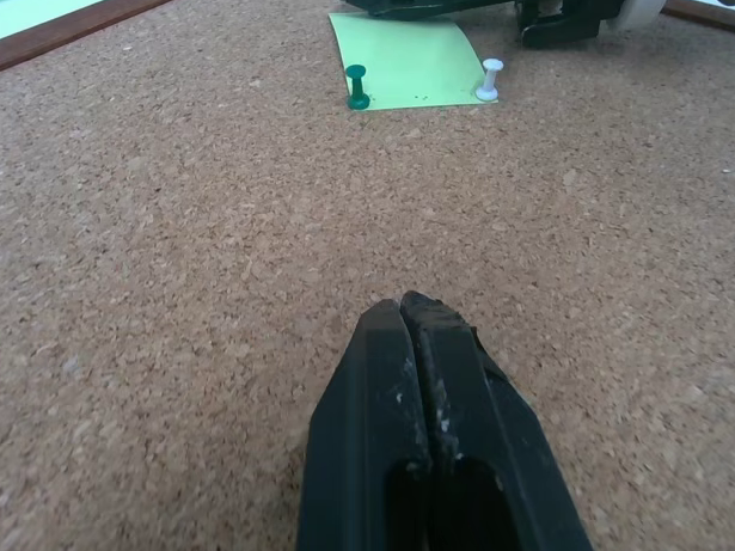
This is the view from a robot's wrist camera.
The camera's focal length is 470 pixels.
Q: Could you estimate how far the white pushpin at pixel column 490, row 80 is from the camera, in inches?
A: ~6.4 inches
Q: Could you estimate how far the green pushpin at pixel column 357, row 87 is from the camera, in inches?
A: ~6.1 inches
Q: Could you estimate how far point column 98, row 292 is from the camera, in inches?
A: ~4.3 inches
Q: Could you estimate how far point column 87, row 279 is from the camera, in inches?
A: ~4.4 inches
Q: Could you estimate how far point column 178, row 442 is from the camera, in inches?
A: ~3.5 inches
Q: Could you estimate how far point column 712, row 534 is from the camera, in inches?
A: ~3.2 inches
